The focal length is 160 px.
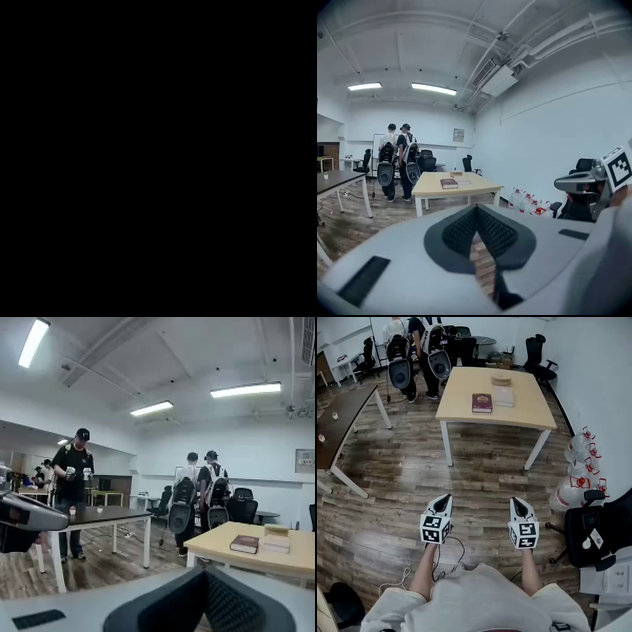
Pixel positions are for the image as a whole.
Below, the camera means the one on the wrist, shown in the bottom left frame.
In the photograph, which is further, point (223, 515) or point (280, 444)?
point (280, 444)

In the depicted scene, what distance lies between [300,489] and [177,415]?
12.468 ft

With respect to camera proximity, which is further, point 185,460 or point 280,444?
point 185,460

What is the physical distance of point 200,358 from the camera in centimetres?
249.8

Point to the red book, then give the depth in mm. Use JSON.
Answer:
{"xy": [243, 545], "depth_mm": 750}

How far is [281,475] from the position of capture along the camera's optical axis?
2.754m

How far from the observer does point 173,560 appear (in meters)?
2.159

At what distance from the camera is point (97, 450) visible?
743.6 centimetres

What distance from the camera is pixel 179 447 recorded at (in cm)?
471.2

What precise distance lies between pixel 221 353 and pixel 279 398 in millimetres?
1593

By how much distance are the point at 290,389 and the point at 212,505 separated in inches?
109.29

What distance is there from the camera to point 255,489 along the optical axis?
10.498ft

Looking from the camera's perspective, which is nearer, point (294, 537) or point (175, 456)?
point (294, 537)

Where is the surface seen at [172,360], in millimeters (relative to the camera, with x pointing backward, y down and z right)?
(-2786, -2192, 162)

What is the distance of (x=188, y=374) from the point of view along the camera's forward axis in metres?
2.886

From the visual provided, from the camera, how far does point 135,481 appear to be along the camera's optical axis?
5.874m

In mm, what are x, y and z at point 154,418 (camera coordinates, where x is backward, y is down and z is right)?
(-4991, -1739, -144)

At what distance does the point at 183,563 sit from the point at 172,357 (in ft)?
11.618

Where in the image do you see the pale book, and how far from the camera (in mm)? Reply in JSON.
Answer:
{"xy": [275, 539], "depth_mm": 807}
